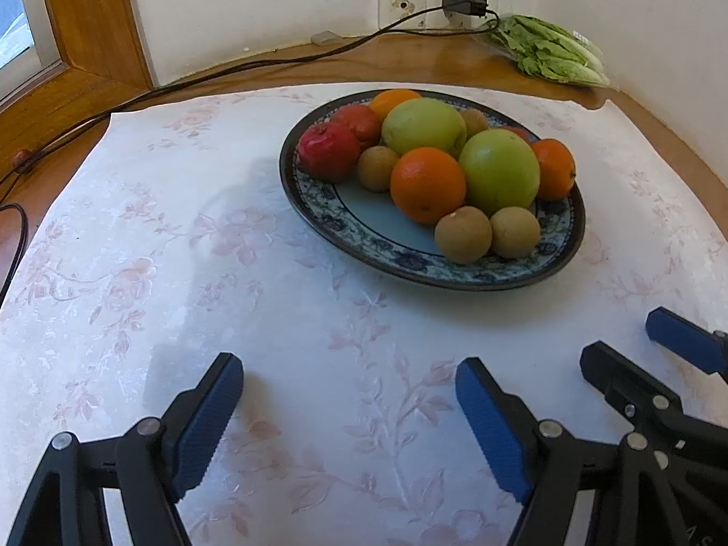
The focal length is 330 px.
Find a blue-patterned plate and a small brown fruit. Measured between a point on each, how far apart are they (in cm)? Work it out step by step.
Blue-patterned plate: pixel (362, 223), depth ≈ 15.7 cm
Small brown fruit: pixel (462, 235), depth ≈ 13.1 cm
Gap in the image plane ≈ 4.1 cm
Depth gap = 15.7 - 13.1 = 2.6 cm
Distance = √(gap in the image plane² + depth gap²) = √(4.1² + 2.6²) = 4.9 cm
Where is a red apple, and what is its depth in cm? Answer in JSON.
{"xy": [329, 150], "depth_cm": 15.2}
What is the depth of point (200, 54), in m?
0.323
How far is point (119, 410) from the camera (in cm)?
10.6
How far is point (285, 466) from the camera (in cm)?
10.0
